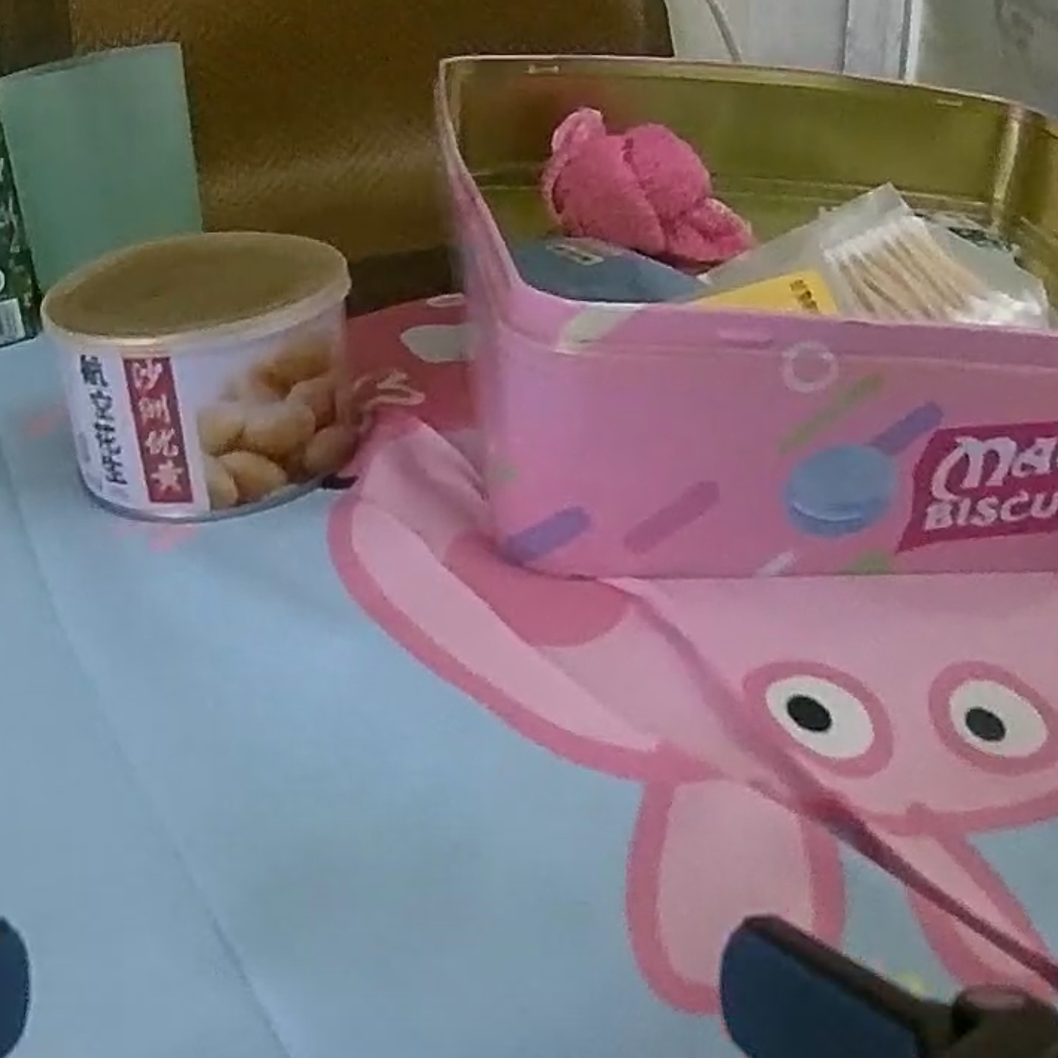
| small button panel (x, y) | not in frame |
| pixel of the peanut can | [207, 377] |
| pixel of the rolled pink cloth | [640, 187] |
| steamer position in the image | no steamer in view |
